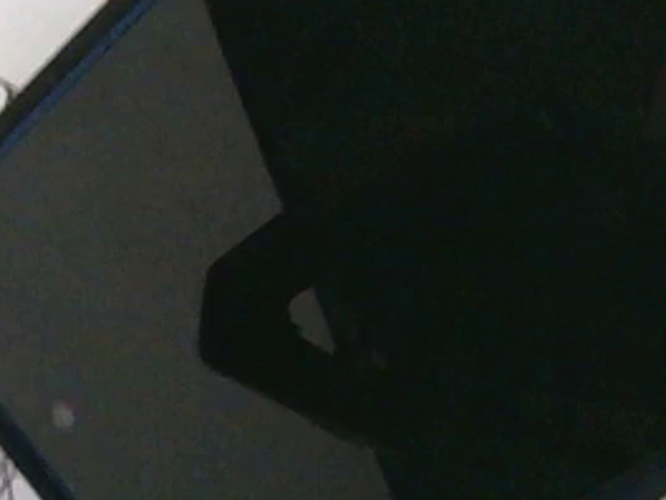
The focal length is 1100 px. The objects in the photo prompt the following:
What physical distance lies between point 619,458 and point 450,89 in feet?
0.134

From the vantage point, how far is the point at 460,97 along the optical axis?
0.108 metres

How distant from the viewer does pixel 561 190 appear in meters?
0.106

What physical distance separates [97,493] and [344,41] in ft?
0.205

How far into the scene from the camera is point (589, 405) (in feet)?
0.361

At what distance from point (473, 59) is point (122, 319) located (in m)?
0.050

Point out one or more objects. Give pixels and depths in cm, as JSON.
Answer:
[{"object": "phone", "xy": [354, 195], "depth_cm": 11.3}]

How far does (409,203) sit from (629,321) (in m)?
0.025

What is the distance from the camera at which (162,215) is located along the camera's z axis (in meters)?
0.121

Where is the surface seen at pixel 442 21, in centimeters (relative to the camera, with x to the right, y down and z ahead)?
(1.1, -2.3, 10.6)

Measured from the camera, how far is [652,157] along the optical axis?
0.336 ft

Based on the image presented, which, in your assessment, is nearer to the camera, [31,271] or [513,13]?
[513,13]

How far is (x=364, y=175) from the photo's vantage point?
113 millimetres

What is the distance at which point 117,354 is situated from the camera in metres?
0.128

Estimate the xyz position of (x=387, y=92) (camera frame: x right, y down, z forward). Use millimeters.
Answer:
(6, -16, 110)

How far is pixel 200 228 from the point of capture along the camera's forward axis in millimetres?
120

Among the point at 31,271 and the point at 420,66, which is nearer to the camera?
the point at 420,66
